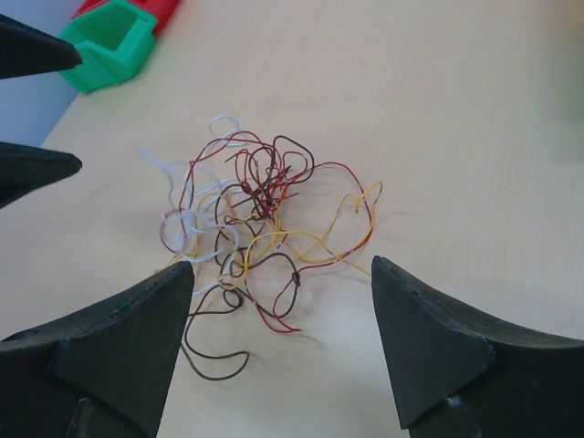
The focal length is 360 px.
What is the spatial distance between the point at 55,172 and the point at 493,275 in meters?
0.26

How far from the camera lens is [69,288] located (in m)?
0.41

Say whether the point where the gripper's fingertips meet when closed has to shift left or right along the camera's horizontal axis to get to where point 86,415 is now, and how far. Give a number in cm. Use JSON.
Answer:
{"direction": "left", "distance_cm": 3.7}

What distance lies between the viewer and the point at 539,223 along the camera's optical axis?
0.742 ft

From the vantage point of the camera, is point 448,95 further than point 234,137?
No

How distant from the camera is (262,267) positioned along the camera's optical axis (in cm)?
30.3

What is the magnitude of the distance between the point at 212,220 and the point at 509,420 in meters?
0.32

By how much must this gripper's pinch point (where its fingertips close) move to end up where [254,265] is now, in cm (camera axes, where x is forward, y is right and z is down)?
(15.9, -2.9, 1.8)

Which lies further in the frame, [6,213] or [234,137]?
[6,213]

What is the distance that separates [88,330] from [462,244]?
0.23 m

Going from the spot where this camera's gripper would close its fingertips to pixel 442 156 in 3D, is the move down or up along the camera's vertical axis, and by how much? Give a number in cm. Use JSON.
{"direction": "up", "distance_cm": 7.0}

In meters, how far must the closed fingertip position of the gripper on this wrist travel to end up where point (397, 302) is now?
0.05

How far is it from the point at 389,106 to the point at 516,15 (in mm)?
135

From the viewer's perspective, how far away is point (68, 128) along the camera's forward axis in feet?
2.07

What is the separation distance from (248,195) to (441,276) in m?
0.19

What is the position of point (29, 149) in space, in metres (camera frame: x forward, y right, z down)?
(0.172, -0.127, -0.035)

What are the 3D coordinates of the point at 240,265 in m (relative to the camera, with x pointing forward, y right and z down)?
(0.314, -0.046, 0.039)

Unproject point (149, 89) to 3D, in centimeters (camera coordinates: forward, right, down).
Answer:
(56.2, -22.7, -20.7)

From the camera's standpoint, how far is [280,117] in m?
0.39

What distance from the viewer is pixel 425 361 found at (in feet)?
0.29

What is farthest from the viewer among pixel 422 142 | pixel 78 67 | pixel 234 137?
pixel 78 67

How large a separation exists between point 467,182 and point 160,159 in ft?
1.16

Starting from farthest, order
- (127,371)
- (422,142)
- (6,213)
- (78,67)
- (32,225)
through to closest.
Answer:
(78,67)
(6,213)
(32,225)
(422,142)
(127,371)

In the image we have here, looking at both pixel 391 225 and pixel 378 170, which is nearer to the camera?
pixel 391 225

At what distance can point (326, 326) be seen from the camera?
0.26m

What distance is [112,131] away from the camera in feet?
1.80

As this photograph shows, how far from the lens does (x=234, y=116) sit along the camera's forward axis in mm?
425
